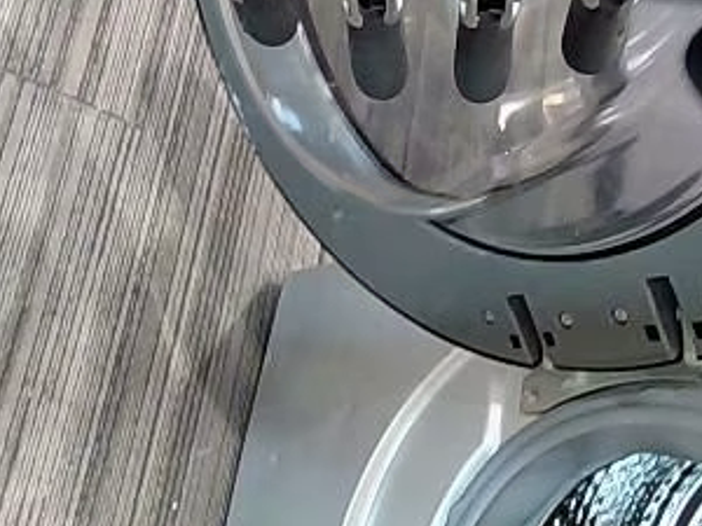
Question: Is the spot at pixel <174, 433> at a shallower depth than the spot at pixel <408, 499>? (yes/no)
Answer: No

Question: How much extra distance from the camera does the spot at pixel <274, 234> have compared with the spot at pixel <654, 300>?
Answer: Around 36.2 centimetres, I think.

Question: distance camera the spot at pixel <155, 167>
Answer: 65.3 centimetres, roughly.

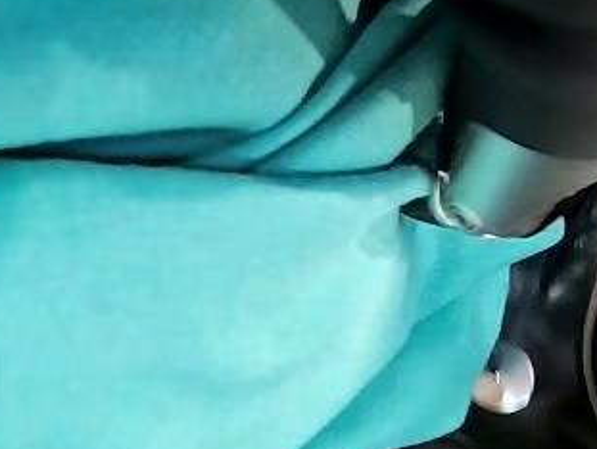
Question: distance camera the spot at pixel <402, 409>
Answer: 12.9 centimetres, roughly.

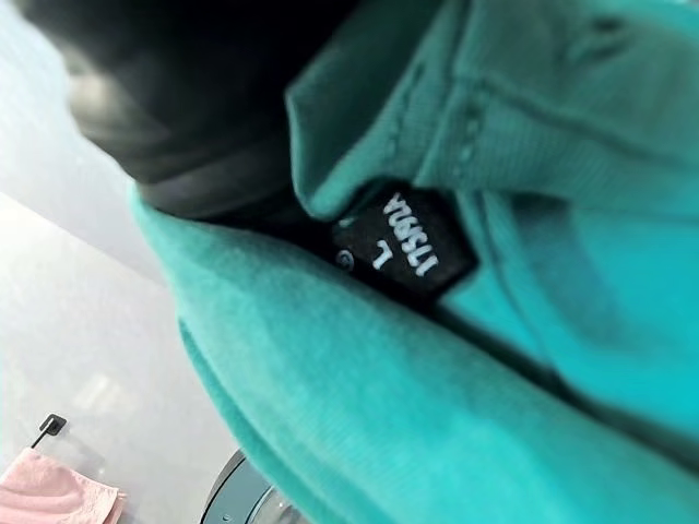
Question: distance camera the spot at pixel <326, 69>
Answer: 6.4 centimetres, roughly.

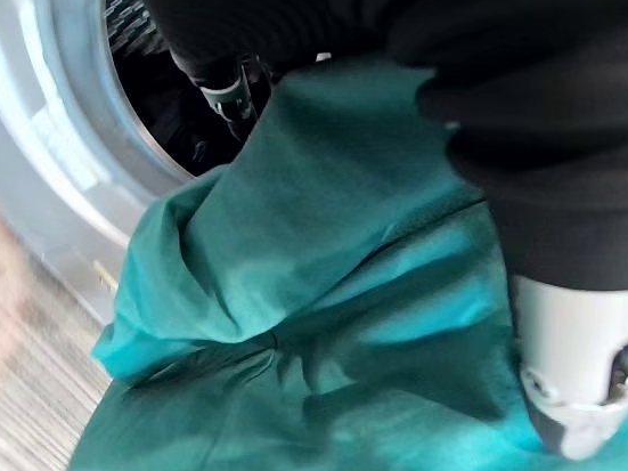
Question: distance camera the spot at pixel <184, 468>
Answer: 13.2 centimetres, roughly.

